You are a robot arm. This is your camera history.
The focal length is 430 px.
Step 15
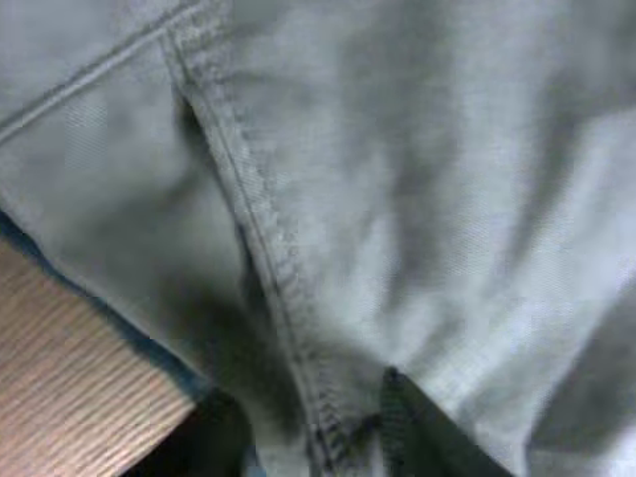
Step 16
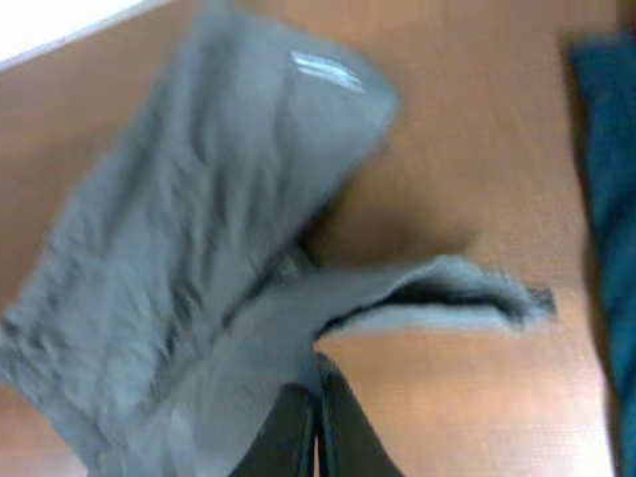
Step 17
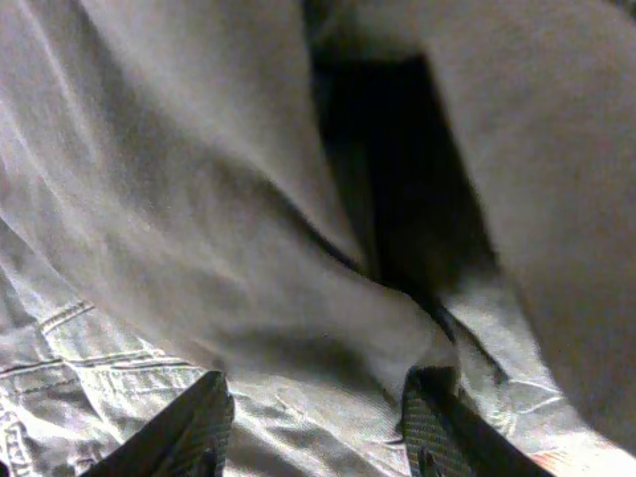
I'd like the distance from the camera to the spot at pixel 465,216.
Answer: Approximately 9.3 cm
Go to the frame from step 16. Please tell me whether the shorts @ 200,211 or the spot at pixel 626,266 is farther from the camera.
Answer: The shorts @ 200,211
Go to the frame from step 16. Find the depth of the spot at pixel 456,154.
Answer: Approximately 39.6 cm
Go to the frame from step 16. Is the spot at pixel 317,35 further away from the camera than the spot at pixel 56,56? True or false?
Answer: False
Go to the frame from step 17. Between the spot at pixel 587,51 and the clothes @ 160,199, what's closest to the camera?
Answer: The spot at pixel 587,51
